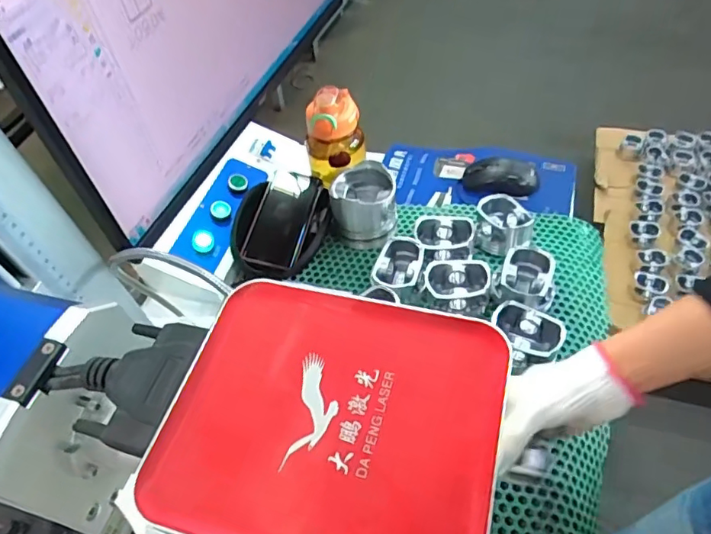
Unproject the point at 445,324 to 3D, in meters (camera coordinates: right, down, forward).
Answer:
(0.035, 0.022, 0.201)

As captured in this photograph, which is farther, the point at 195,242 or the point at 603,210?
the point at 603,210

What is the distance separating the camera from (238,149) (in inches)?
32.02

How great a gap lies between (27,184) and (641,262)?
1375 millimetres

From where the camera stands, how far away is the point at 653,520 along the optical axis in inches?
22.12

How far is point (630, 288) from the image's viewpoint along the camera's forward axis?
1322 millimetres

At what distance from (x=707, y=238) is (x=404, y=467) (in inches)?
59.12

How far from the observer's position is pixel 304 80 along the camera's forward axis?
2.02 metres

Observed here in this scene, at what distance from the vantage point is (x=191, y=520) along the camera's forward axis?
0.17 metres

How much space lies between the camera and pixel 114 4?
0.36m

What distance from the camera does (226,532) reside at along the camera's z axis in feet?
0.54

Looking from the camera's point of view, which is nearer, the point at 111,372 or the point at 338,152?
the point at 111,372

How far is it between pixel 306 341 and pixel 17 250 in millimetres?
279

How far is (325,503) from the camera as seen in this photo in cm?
16.9

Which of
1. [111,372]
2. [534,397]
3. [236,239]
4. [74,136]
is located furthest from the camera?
[236,239]

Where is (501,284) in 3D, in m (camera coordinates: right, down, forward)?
(0.175, 0.021, 0.620)

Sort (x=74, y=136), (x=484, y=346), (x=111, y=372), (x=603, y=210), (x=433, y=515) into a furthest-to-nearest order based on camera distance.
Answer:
(x=603, y=210), (x=74, y=136), (x=111, y=372), (x=484, y=346), (x=433, y=515)

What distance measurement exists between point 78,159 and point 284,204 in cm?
41.1

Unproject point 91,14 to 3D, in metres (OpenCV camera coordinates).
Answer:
(-0.178, -0.171, 0.350)

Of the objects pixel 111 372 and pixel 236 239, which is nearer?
pixel 111 372

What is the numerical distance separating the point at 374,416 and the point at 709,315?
31.1 centimetres

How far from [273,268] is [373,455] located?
524 mm

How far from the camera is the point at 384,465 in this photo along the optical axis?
174mm
